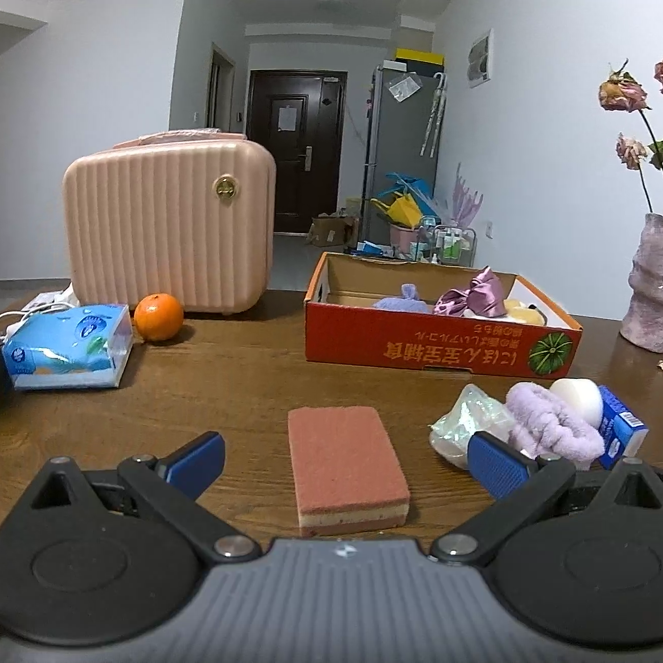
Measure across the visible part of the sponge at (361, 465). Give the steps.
Physical size ≈ 7.1 cm
Endpoints: (292, 474), (399, 461)
Apparent size = √((399 − 292)² + (474 − 461)²) = 108 px
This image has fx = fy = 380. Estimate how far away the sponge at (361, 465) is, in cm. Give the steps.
Depth = focal length × physical size ÷ apparent size = 380 × 7.1 ÷ 108 = 25.0 cm
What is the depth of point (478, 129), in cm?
188.9
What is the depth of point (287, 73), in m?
3.749
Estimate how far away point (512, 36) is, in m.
1.305
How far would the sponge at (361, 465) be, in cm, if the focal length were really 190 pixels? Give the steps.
Depth = focal length × physical size ÷ apparent size = 190 × 7.1 ÷ 108 = 12.5 cm
